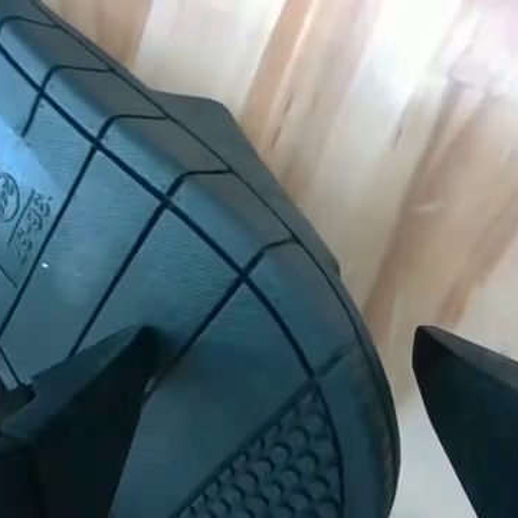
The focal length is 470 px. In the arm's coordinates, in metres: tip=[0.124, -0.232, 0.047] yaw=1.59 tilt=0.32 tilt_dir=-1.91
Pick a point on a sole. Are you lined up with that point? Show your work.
Sole: pixel (111, 220)
Where the gripper would land: (281, 344)
Offset right in the image ≈ -0.036 m
Offset up in the image ≈ 0.030 m
Image right, in the arm's axes = (cos(yaw), sin(yaw)) = (cos(1.59), sin(1.59)) = (-0.019, 1.000)
Image up, in the arm's axes = (-sin(yaw), cos(yaw)) = (-1.000, -0.019)
Move = offset right * image right + offset up * image up = -0.036 * (-0.019, 1.000) + 0.030 * (-1.000, -0.019) = (-0.029, -0.037) m
Target = tip + move = (0.124, -0.232) + (-0.029, -0.037) = (0.095, -0.269) m
Length of the move = sqrt((-0.029)^2 + (-0.037)^2) = 0.047 m
Lined up (within 0.02 m)? 0.047 >= 0.02, so no
